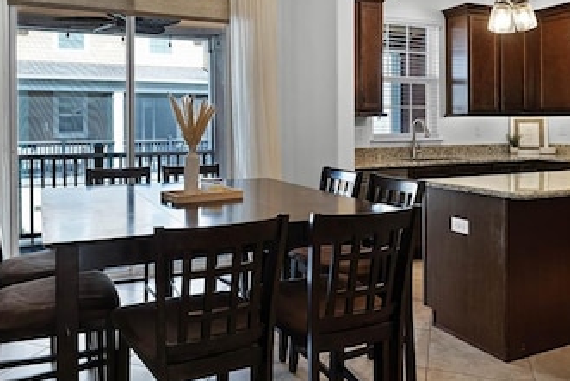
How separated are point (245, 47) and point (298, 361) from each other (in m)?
2.71

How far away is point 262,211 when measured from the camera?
2317mm

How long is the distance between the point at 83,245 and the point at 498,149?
5.52m

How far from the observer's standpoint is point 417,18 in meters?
5.67

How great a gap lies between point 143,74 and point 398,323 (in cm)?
338

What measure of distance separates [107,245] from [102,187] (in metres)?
1.41

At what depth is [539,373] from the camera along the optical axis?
9.43 ft

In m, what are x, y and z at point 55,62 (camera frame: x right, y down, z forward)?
(-1.86, -1.04, 4.23)

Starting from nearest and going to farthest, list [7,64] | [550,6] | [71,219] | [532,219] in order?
[71,219] → [532,219] → [7,64] → [550,6]

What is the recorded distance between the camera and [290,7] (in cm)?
489

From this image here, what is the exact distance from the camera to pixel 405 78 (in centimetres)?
575

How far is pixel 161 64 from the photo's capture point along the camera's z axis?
4.67 metres

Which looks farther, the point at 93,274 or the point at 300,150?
the point at 300,150

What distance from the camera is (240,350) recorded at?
69.5 inches

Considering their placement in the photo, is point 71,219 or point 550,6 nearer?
point 71,219

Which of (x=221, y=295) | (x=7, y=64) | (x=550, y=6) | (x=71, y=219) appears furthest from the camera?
(x=550, y=6)

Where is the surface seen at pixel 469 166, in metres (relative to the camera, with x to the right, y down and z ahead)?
(1.71, -0.24, 5.12)

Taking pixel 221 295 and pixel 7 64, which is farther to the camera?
pixel 7 64

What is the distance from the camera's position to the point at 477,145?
243 inches

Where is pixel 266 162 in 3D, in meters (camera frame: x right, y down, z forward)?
(-0.17, -0.25, 4.74)

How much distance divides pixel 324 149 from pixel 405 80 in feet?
5.58

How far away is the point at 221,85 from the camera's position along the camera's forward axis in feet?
16.0

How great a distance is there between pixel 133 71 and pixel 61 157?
999mm
